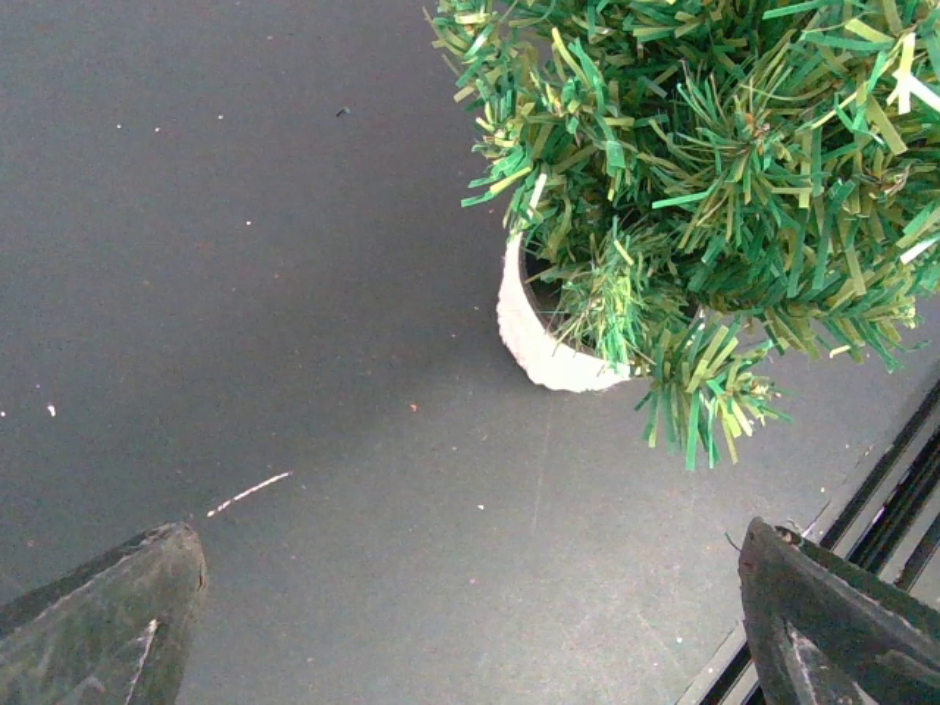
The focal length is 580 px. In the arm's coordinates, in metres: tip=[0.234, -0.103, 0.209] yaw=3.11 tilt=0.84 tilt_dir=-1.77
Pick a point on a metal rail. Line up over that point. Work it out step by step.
Metal rail: pixel (896, 486)
Going straight down, the gripper lands at: (398, 574)
Error right in the picture ≈ 0.300 m
Error up in the picture ≈ 0.054 m
Picture right, in the arm's axes = (cos(yaw), sin(yaw)) = (cos(3.11), sin(3.11)) = (-1.000, 0.032)
Picture up, in the arm's axes = (-sin(yaw), cos(yaw)) = (-0.032, -1.000)
Move = error right · picture right + error up · picture up = 0.300 · (-1.000, 0.032) + 0.054 · (-0.032, -1.000) = (-0.302, -0.044) m
New position = tip + move = (0.234, -0.103) + (-0.302, -0.044) = (-0.068, -0.147) m
Length of the move = √((-0.302)² + (-0.044)²) = 0.305 m
Lined up to begin with (within 0.02 m)? 0.305 ≥ 0.02, so no
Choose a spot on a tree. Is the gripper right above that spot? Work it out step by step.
Tree: pixel (705, 193)
Going straight down, the gripper lands at: (398, 574)
Error right in the picture ≈ 0.050 m
Error up in the picture ≈ 0.078 m
Picture right, in the arm's axes = (cos(yaw), sin(yaw)) = (cos(3.11), sin(3.11)) = (-1.000, 0.032)
Picture up, in the arm's axes = (-sin(yaw), cos(yaw)) = (-0.032, -1.000)
Move = error right · picture right + error up · picture up = 0.050 · (-1.000, 0.032) + 0.078 · (-0.032, -1.000) = (-0.052, -0.076) m
New position = tip + move = (0.234, -0.103) + (-0.052, -0.076) = (0.182, -0.179) m
Length of the move = √((-0.052)² + (-0.076)²) = 0.092 m
Lined up (within 0.02 m)? 0.092 ≥ 0.02, so no
